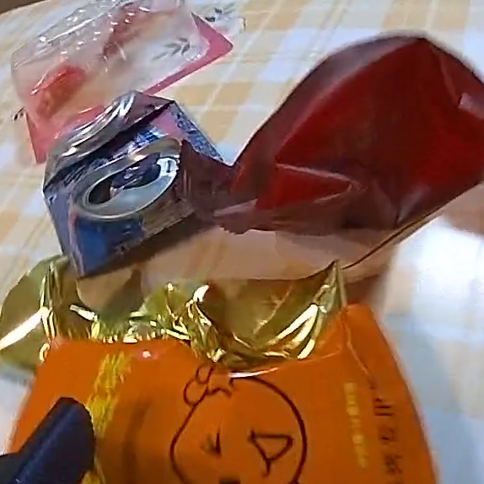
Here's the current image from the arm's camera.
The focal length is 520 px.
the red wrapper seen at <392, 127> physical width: 6.1 centimetres
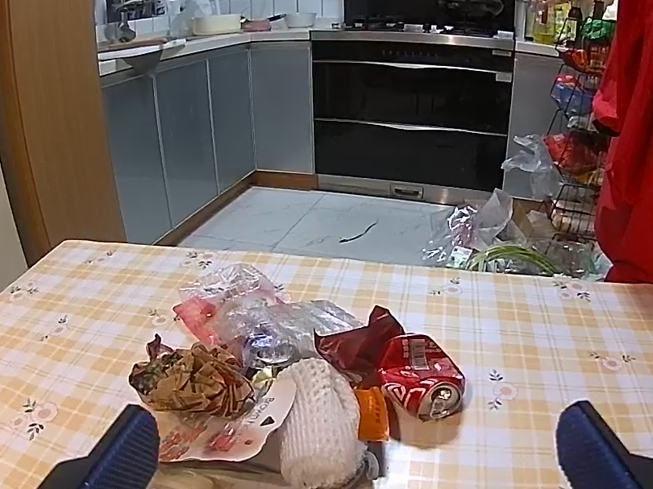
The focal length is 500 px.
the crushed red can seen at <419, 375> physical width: 10.9 centimetres
